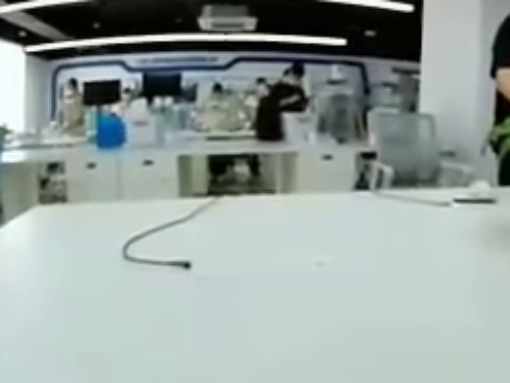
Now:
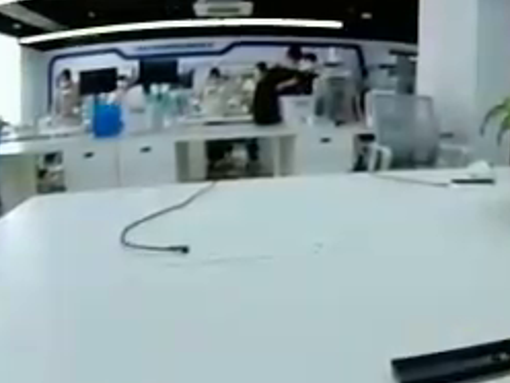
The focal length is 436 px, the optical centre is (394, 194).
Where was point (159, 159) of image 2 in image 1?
[161, 173]
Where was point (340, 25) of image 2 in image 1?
[343, 43]
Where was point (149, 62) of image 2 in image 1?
[152, 75]
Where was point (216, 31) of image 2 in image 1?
[220, 46]
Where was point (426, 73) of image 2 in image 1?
[429, 91]
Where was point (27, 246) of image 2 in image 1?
[29, 255]
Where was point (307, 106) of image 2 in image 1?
[309, 122]
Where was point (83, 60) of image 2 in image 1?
[87, 71]
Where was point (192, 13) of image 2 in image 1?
[196, 27]
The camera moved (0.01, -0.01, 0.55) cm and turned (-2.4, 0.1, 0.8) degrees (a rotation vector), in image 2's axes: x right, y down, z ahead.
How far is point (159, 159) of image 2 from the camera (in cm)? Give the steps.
Same point in image 1: (161, 173)
Lens distortion: too large to triangulate
Depth ≈ 236.0 cm
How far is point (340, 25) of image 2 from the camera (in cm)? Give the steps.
Same point in image 1: (343, 43)
Lens distortion: too large to triangulate
Depth ≈ 533.7 cm
